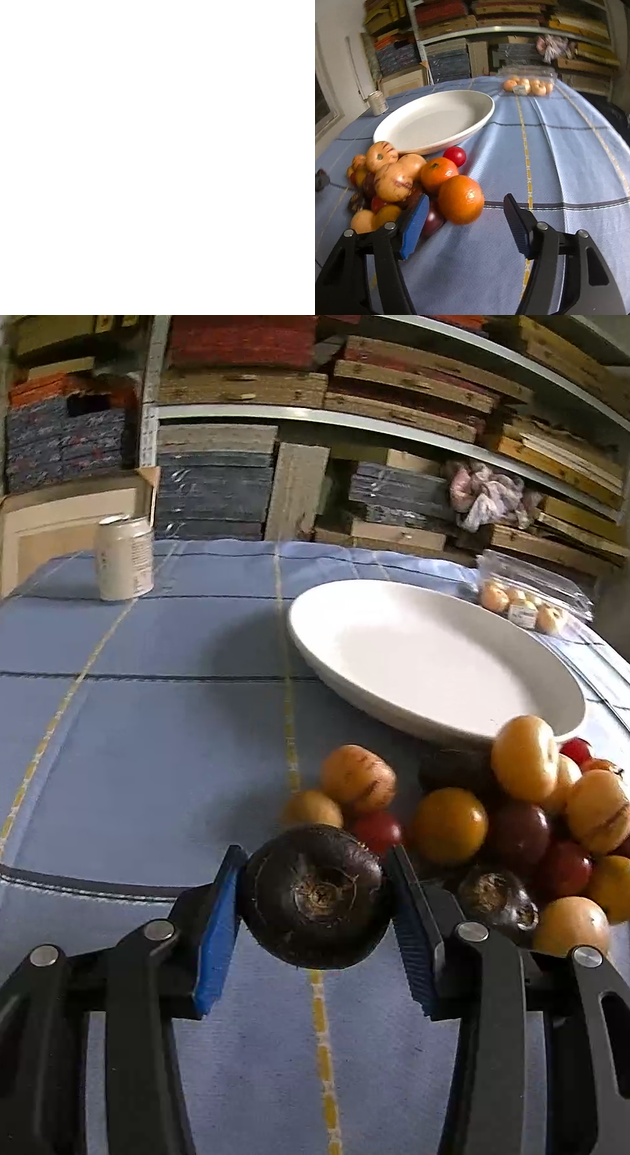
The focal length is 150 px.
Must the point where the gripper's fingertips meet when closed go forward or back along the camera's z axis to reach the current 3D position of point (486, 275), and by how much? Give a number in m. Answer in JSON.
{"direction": "back", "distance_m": 0.027}

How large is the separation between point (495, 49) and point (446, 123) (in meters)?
1.248

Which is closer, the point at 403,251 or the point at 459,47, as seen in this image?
the point at 403,251

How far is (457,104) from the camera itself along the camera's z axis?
0.357 m

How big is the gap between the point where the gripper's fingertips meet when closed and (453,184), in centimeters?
1.9

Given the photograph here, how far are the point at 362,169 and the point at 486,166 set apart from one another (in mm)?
192

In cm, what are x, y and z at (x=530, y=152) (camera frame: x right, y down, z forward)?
(8.6, -0.8, 20.9)

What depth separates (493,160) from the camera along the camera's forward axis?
0.208 m

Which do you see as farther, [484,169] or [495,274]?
[484,169]

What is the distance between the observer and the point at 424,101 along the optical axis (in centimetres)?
37.3

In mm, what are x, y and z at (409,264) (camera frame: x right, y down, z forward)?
(-64, 109, 113)

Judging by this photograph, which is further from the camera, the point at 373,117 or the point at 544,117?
the point at 373,117

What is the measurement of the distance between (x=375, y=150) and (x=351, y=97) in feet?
4.992

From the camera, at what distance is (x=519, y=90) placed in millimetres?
374

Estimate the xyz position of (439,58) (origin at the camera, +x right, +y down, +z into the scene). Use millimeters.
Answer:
(-304, -943, 1158)

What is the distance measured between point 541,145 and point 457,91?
262 mm

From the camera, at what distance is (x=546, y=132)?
238mm

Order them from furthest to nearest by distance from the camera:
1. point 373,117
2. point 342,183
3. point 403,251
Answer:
point 373,117, point 342,183, point 403,251

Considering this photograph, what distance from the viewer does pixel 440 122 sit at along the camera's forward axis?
310mm

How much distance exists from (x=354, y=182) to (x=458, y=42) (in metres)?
1.379

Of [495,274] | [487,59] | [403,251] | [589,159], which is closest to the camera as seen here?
[403,251]

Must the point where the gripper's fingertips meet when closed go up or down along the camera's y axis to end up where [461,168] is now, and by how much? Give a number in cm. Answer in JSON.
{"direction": "up", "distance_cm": 2.3}

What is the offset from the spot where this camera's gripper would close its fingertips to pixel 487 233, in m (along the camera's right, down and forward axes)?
(0.020, 0.038, 0.005)

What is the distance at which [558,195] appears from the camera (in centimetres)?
15.0

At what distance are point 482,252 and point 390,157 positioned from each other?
15.7 cm

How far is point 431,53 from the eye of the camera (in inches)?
44.64

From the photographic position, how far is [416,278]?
10.2 cm
